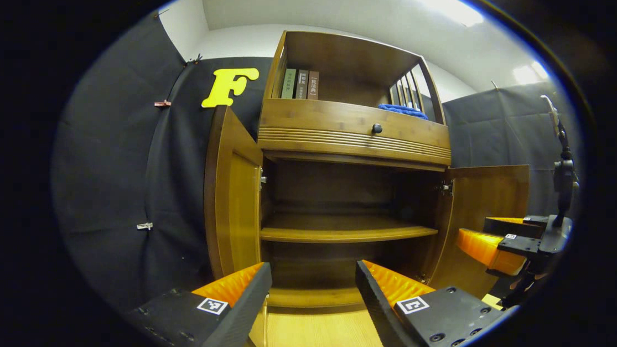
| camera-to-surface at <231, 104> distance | 81.7 centimetres. |
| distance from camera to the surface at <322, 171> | 75.9 centimetres. |
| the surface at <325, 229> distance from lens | 48.1 centimetres. |
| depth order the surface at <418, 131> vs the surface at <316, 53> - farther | The surface at <316, 53>. |
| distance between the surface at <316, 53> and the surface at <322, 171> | 61.4 centimetres. |
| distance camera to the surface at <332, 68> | 73.4 centimetres. |
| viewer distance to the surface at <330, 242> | 40.9 centimetres. |
